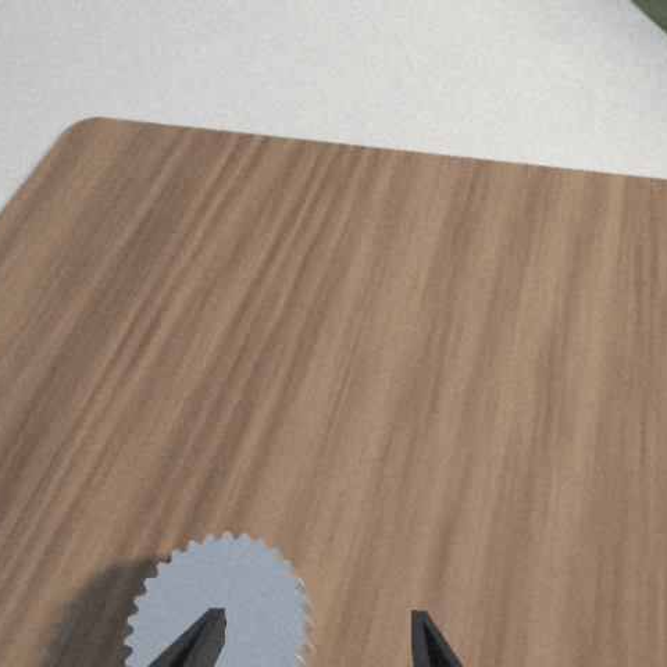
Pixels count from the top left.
### How far ahead of the fingertips, along the approach axis, is the gear at (234, 587)? Use cm. Roughly is fine. Digits only.
5

### If the end effector wanted to touch the spot at pixel (17, 104), how should it shift along each of its own axes? Use cm. Roughly is fine. Digits only. Positive means right and down and forward.
(-18, -18, 21)

### You're trying to reach the gear at (234, 587). Move left or right?
left

### What is the current distance between the fingertips and the spot at pixel (614, 520)? Use cm. Roughly is fine. Digits only.
10

